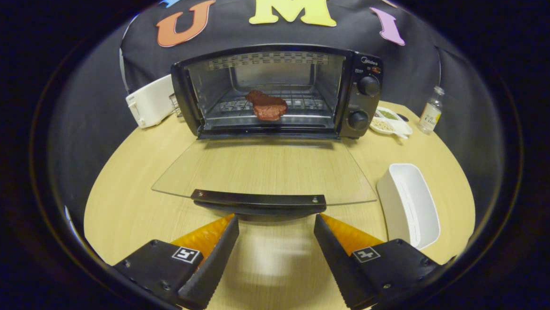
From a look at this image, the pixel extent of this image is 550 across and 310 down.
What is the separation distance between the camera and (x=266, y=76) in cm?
38.2

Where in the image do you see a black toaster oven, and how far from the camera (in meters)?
[363,103], 0.204 meters

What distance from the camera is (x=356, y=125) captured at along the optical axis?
8.81 inches

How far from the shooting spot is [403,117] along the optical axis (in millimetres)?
358

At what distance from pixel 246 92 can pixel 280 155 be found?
0.258 meters

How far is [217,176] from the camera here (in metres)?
0.225

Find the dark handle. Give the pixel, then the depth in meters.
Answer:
(260, 201), 0.137 meters

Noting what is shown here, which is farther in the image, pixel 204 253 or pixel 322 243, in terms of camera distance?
pixel 322 243

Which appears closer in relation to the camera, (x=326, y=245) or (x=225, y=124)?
(x=326, y=245)

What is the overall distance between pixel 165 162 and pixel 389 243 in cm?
36.1

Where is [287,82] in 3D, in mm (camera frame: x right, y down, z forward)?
(36, -238, 390)

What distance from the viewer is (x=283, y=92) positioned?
14.97 inches

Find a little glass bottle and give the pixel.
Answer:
[431, 110]

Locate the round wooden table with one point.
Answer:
(126, 189)

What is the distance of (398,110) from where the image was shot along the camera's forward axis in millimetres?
409

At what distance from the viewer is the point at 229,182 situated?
214 mm

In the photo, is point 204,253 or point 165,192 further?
point 165,192

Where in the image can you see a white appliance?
[150,101]

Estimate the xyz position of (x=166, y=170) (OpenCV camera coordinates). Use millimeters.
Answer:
(-208, 32, 235)

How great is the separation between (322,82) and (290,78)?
0.117 metres

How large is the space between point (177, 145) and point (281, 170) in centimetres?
24.6

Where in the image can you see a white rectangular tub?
(410, 206)

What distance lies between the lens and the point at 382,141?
283mm
